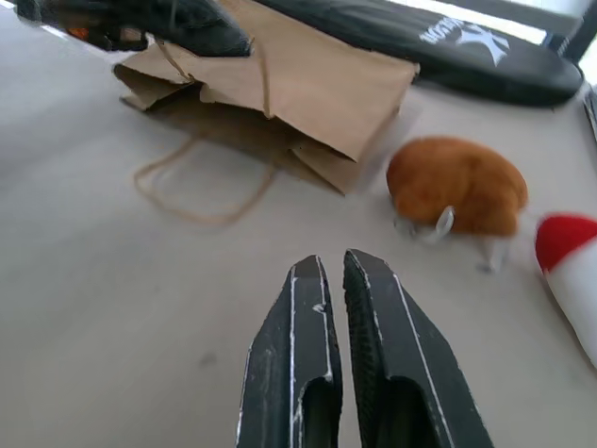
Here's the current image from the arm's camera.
[request] Which is closer to the camera if you compare the spot at pixel (192, 190) and the spot at pixel (426, 46)?
[reply] The spot at pixel (192, 190).
[request] Looking at this photo, would you say the spot at pixel (574, 398) is nearer to the camera than the spot at pixel (394, 161)?
[reply] Yes.
[request] How far is the spot at pixel (316, 188) from me, looking through this camera?
[reply] 28.6 centimeters.
[request] Which of the spot at pixel (488, 267) or the spot at pixel (575, 89) is the shorter distance from the camera?
[reply] The spot at pixel (488, 267).
[request] Any idea how far the spot at pixel (192, 190) is from the spot at pixel (426, 46)?
[reply] 35.9 centimeters.
[request] How far is the spot at pixel (488, 267) away from the spot at pixel (316, 188)?
[reply] 13.2 centimeters.
